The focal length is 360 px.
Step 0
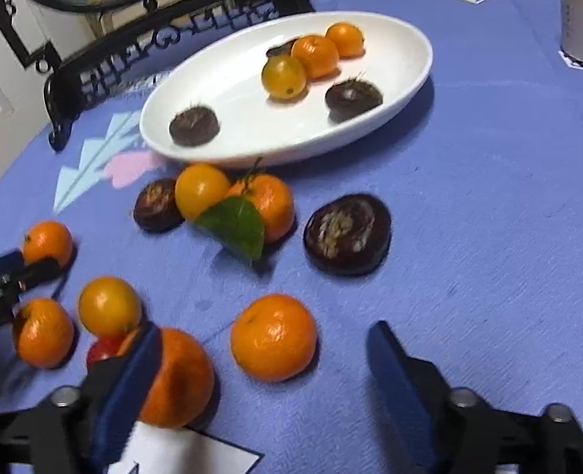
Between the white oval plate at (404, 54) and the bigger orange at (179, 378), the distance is 29.3 centimeters.
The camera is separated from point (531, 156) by 19.1 centimeters.
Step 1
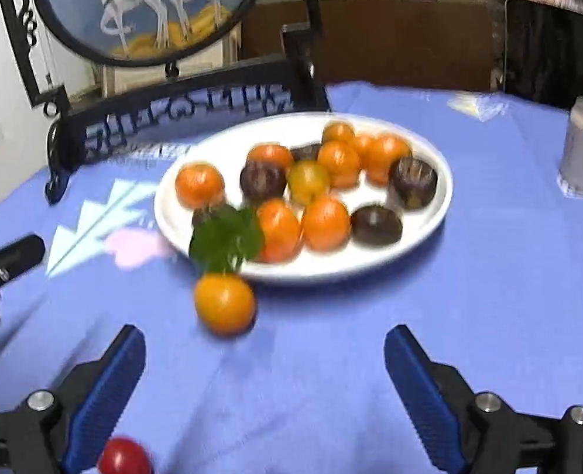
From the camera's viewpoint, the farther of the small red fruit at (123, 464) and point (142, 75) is point (142, 75).
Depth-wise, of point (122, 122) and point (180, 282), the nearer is point (180, 282).
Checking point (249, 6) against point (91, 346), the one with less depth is point (91, 346).
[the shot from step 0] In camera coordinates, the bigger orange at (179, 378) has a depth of 13.1 centimeters.
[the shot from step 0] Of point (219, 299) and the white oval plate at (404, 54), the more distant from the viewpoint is the white oval plate at (404, 54).
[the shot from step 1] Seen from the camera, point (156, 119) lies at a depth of 43.9 centimeters.
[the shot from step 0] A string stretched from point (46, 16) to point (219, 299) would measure 150.6 centimeters.
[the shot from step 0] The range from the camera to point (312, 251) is 17.7 centimeters.
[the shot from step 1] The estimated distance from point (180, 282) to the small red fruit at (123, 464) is 14.9 centimeters.
